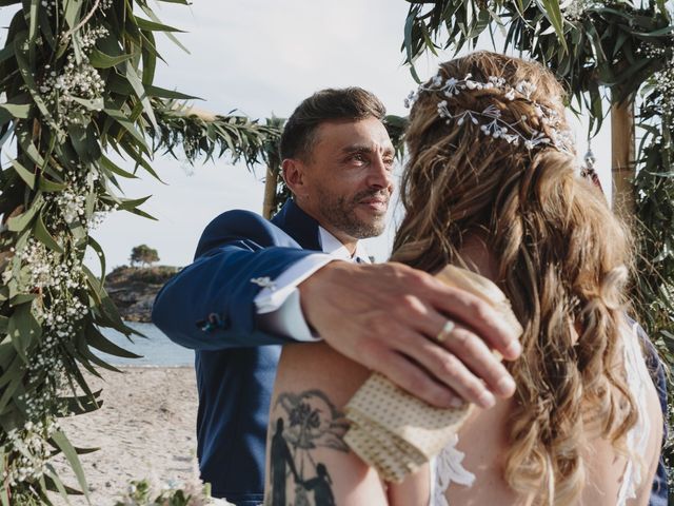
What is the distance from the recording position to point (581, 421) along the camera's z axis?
103 cm

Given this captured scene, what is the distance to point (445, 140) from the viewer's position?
109cm

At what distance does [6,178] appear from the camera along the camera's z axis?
90.8 inches

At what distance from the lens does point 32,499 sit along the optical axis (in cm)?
252

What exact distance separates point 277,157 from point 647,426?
6.03 m

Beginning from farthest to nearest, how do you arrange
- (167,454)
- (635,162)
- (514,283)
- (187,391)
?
1. (187,391)
2. (167,454)
3. (635,162)
4. (514,283)

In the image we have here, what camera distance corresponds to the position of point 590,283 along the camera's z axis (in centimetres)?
106

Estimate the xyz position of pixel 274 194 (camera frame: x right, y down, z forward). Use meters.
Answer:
(-0.64, -0.60, 7.43)

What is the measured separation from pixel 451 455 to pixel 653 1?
352 cm

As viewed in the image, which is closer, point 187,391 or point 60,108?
point 60,108

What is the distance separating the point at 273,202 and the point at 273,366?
18.6 ft

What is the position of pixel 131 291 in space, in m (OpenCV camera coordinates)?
(-8.87, 1.66, 31.22)

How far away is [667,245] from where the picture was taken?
3.80m

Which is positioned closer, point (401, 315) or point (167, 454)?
point (401, 315)

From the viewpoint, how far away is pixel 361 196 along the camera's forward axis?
101 inches

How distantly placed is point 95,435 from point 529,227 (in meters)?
6.27

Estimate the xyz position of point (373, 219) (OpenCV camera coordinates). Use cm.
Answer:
(13, -12, 253)

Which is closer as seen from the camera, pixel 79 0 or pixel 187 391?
pixel 79 0

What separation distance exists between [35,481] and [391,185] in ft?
5.39

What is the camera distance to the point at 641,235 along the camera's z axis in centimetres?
383

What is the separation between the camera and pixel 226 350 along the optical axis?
1815mm

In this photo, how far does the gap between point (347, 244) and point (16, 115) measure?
1.11 meters

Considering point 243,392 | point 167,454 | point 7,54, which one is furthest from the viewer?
point 167,454
